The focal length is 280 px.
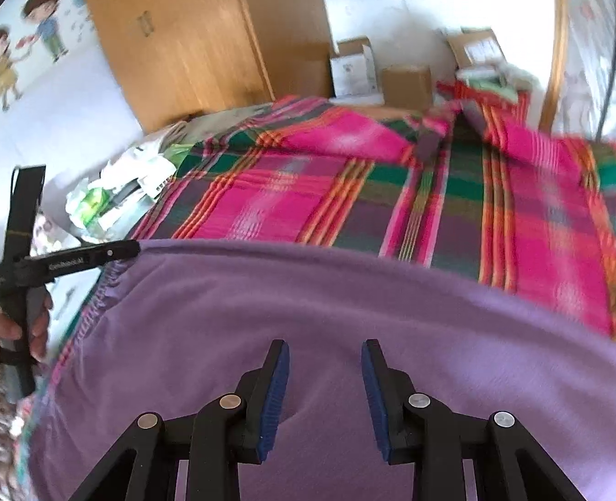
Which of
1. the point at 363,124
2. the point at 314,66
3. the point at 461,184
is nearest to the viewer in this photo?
the point at 461,184

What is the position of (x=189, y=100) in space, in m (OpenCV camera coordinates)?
(-0.452, -0.571, 0.892)

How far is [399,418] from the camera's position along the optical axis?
0.066 meters

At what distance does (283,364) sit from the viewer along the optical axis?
3.99 inches

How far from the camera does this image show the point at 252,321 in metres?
0.180

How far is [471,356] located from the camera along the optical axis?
13.5cm

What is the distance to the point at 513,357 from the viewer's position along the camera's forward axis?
4.96 inches

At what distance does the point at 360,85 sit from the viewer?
102.3 cm

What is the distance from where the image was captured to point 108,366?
181 millimetres

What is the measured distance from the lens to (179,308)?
0.672 feet

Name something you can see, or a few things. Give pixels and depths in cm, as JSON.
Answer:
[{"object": "purple garment", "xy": [330, 307], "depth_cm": 17.8}]

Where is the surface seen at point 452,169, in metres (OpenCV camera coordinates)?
(0.142, -0.084, 0.247)

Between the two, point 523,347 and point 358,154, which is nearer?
point 523,347

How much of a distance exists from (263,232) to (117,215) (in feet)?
1.897

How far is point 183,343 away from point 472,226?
9.37 inches

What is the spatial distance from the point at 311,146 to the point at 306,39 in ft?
2.913

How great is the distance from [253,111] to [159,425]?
0.884m

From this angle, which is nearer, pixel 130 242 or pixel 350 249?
pixel 350 249
